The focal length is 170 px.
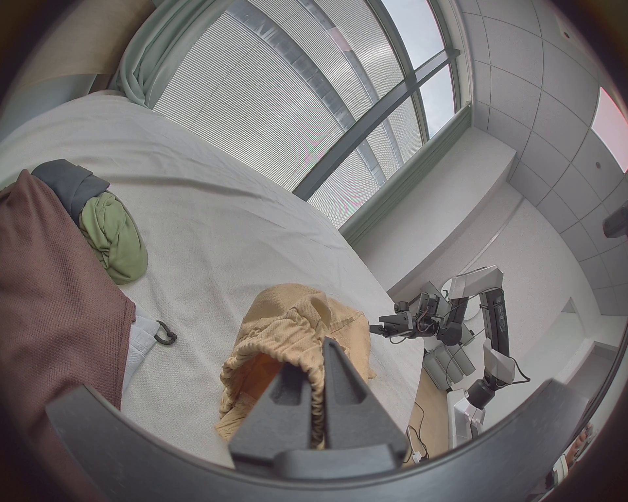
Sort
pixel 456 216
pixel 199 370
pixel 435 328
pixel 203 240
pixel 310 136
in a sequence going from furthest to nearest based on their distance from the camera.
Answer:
pixel 456 216
pixel 310 136
pixel 435 328
pixel 203 240
pixel 199 370

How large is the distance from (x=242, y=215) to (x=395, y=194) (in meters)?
1.971

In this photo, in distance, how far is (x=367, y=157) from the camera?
1.497 meters

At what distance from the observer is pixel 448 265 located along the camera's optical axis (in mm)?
2125

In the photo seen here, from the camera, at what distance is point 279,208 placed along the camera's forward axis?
787mm

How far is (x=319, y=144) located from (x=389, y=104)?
0.760 metres

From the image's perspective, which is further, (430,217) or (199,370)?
(430,217)

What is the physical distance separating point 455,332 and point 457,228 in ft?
6.509

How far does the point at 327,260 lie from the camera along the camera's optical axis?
0.727 metres

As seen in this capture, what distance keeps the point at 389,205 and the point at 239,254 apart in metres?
2.088

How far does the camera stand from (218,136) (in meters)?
0.863

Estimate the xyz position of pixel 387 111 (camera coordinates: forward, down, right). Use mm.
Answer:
(1149, -1234, 652)

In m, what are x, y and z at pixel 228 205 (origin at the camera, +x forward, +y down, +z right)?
(0.459, -0.135, -0.249)

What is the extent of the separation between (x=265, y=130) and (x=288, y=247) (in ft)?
3.175

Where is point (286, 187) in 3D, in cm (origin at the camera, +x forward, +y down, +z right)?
(144.5, -57.4, -24.5)

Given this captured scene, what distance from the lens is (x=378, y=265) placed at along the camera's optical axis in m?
2.104

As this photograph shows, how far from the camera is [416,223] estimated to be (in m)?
1.919

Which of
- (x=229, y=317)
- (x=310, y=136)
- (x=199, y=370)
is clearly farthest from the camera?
(x=310, y=136)

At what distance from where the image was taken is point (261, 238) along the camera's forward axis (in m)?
0.472

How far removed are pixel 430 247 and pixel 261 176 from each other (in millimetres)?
1952

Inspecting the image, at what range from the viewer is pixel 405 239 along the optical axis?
6.474 ft

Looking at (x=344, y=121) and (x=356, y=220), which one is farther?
(x=356, y=220)
